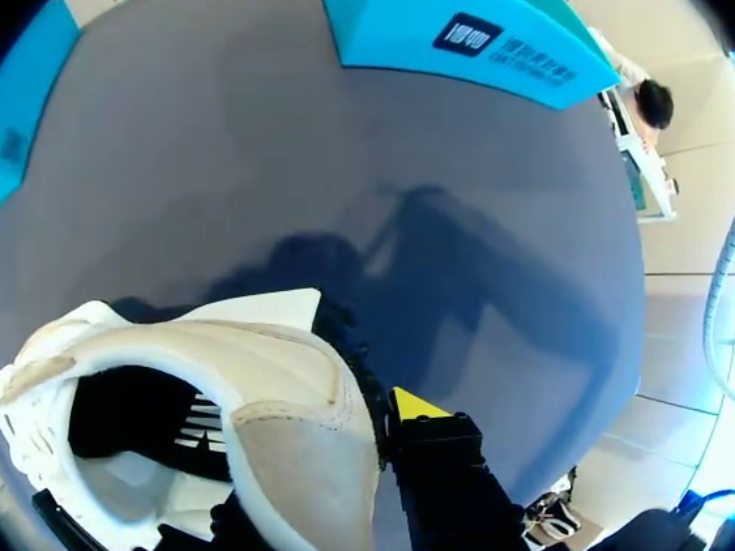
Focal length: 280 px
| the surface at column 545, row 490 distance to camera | 293 mm |
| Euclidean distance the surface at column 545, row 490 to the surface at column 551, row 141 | 570 mm |
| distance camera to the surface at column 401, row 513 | 215 mm |
